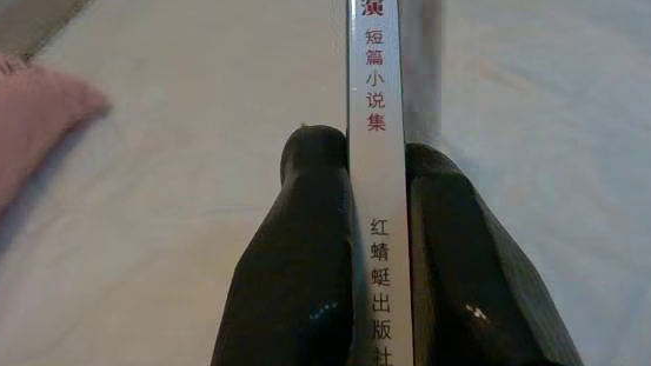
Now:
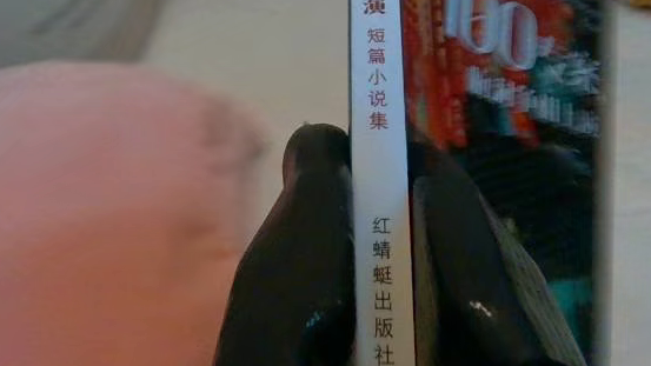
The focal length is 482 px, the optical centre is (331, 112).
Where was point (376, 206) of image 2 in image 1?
moved
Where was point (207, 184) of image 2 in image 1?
out of view
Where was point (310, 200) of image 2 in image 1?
on the gripper
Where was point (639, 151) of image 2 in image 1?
[468, 101]
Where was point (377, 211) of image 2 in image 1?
moved
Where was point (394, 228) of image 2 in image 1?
moved
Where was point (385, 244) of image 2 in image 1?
moved
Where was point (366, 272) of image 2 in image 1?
moved
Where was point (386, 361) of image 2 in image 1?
moved
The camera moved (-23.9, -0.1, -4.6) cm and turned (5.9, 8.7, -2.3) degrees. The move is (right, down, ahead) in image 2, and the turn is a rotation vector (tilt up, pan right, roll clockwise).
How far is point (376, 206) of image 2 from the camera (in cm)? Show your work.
In image 1: it moved, so can't triangulate
Depth ≈ 7.6 cm
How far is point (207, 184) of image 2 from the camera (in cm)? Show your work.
In image 1: out of view, so can't triangulate
Depth ≈ 30.2 cm
